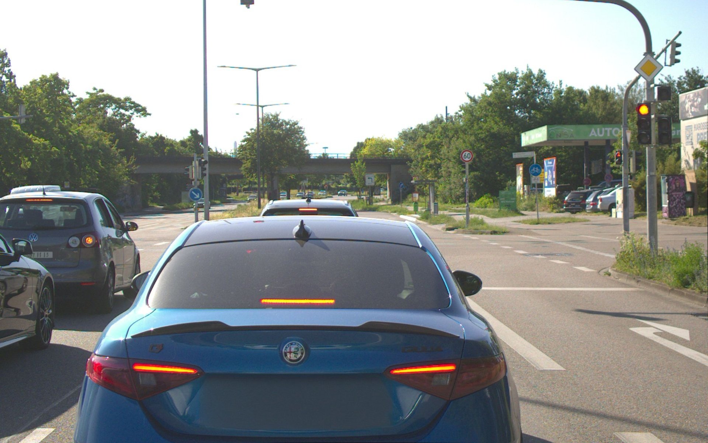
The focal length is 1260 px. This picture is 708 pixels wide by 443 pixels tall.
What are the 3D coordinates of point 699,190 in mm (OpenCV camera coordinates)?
(15251, -1150, 55431)

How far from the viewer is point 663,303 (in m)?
18.6

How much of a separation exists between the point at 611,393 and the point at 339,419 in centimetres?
582

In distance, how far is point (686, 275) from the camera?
778 inches

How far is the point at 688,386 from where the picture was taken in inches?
413

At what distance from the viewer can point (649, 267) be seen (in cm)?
2239

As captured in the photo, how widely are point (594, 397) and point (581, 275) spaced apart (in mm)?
14964

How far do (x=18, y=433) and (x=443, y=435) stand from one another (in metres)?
4.36

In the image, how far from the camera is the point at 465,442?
4634 mm

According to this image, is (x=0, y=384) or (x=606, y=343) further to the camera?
(x=606, y=343)

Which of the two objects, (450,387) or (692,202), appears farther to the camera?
(692,202)

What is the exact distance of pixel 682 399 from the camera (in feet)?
32.3

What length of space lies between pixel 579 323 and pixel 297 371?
1156cm

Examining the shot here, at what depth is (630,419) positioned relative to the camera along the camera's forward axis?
8.84 metres

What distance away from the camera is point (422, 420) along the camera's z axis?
4640 millimetres

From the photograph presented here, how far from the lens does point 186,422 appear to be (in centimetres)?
460

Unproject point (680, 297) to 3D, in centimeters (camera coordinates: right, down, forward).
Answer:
(518, 125, 1986)

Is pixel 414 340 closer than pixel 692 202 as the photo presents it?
Yes

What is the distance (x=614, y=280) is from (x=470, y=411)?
63.2 ft

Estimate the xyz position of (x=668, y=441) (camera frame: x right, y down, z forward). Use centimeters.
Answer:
(201, 141, 801)

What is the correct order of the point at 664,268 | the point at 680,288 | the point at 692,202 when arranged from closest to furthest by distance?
the point at 680,288 → the point at 664,268 → the point at 692,202

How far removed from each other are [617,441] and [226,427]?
166 inches

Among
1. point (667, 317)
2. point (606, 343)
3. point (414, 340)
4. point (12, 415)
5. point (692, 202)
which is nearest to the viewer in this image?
point (414, 340)
